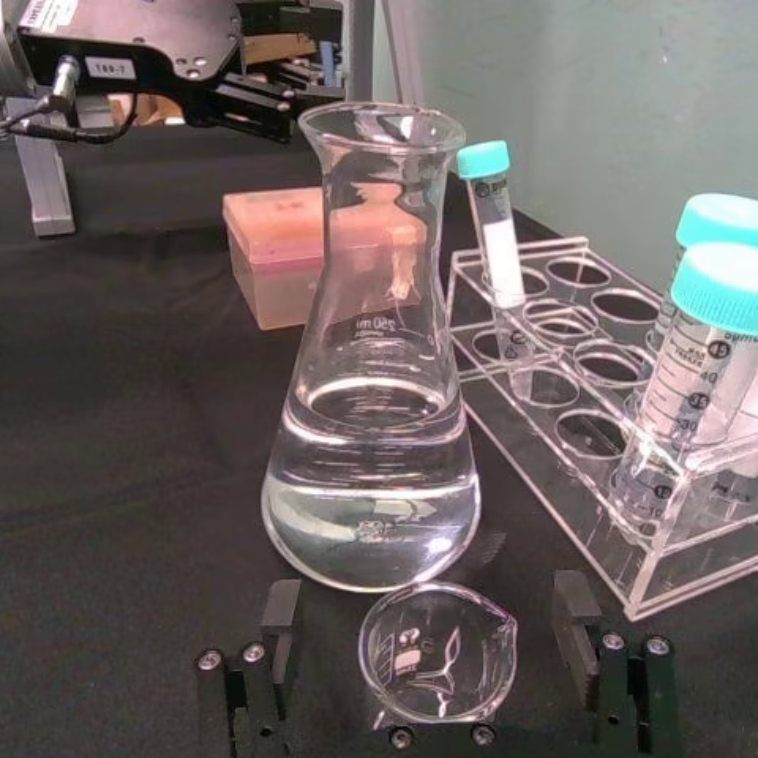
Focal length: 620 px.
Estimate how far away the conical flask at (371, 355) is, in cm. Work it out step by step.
Physical span: about 15.8 cm
Edges: (371, 103), (371, 591)
Apparent span = 591 - 103 = 488 px
Distance = focal length * physical span / apparent span = 620 * 15.8 / 488 = 20.1 cm
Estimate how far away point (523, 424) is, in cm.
30.4
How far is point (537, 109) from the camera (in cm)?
103.9
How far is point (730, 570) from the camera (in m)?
0.236
